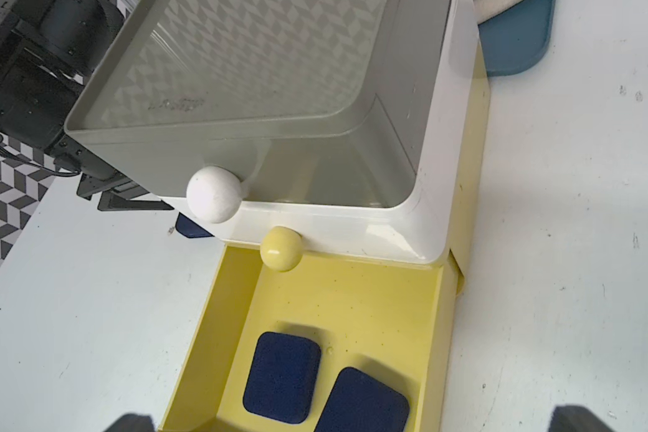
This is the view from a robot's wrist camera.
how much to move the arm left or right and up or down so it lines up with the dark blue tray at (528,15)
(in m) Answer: right 0.197 m, up 0.045 m
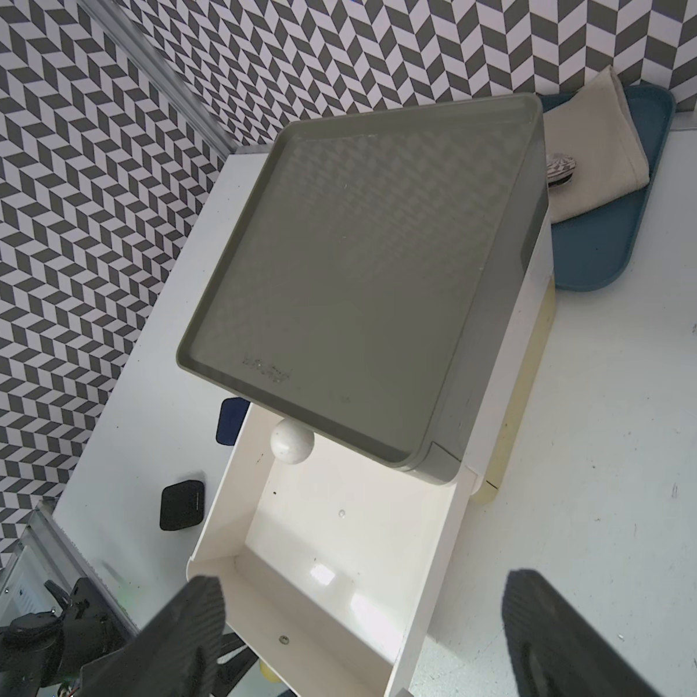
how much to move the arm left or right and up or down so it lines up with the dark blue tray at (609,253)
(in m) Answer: right 0.252 m, up 0.012 m
